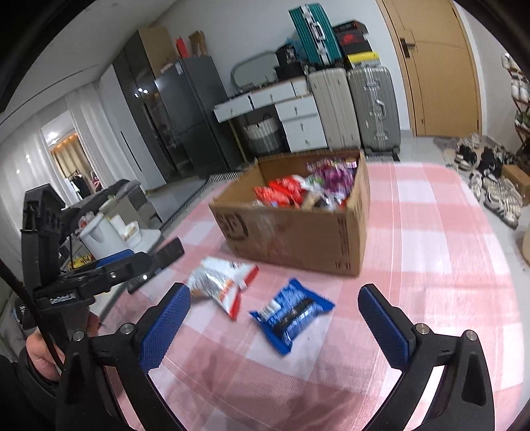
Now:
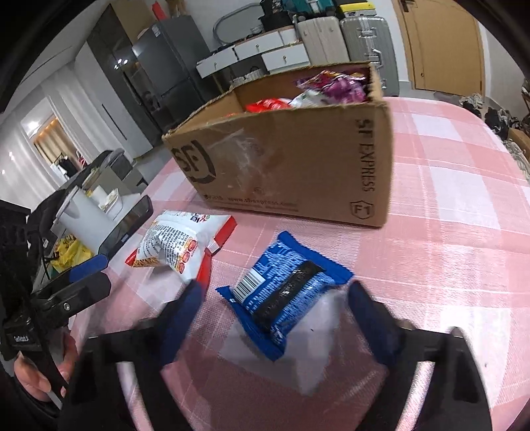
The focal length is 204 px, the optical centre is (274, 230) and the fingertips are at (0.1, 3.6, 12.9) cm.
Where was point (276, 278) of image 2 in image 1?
[288, 306]
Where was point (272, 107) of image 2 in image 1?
[288, 187]
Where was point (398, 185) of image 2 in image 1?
[373, 247]
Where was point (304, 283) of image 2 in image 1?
[305, 309]
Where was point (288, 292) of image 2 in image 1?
[295, 314]
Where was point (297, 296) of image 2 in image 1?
[300, 317]
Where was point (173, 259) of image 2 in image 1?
[216, 291]
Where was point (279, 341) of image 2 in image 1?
[288, 343]
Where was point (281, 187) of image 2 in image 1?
[292, 250]
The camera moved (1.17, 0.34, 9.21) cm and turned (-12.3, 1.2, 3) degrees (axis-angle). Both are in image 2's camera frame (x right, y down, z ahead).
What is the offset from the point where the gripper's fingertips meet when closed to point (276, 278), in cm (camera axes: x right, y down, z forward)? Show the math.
Match in image 1: (288, 306)
Lens distortion: too large to triangulate
Estimated depth ≈ 12.6 cm
Right of the camera = (x - centre x) * depth / focal length = (276 - 274) * 12.6 / 204 = 0.1 cm
Down from the camera = (y - centre y) * depth / focal length = (278 - 230) * 12.6 / 204 = 3.0 cm
Offset = (right, down, depth) - fingertips = (0.1, 3.0, 12.6) - (0.1, 3.6, 12.9) = (0.0, -0.6, -0.3) cm
Would the fingertips close on that exact spot? yes
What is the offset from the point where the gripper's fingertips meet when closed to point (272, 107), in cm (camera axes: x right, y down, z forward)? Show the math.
Match in image 1: (288, 187)
Lens distortion: too large to triangulate
Estimated depth ≈ 19.3 cm
Right of the camera ≈ -0.2 cm
Down from the camera ≈ -13.3 cm
Offset = (right, down, depth) - fingertips = (-0.2, -13.3, 19.3) - (0.1, 3.6, 12.9) = (-0.3, -16.9, 6.4) cm
Would the fingertips close on that exact spot? no
